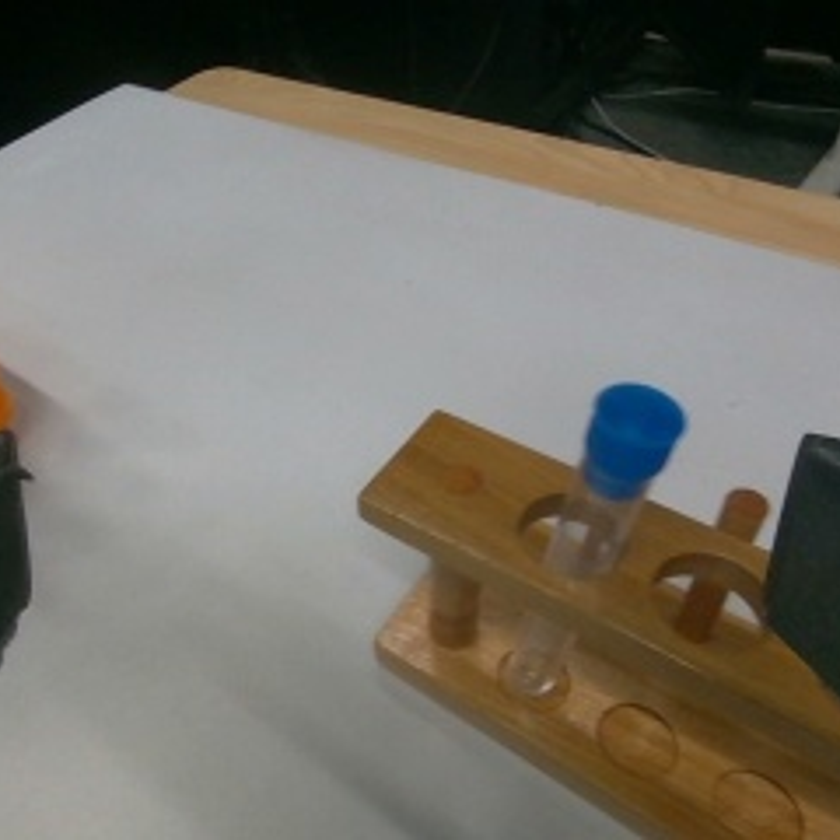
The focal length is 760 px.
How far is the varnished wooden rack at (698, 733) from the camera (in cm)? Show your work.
Physical size ≈ 8.7 cm
Edges: (581, 789), (764, 508)
Apparent size = √((764 − 581)² + (789 − 508)²) = 335 px
Depth = focal length × physical size / apparent size = 760 × 8.7 / 335 = 19.7 cm
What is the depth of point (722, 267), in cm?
35.6
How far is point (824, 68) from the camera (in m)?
1.814
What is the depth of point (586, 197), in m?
0.449
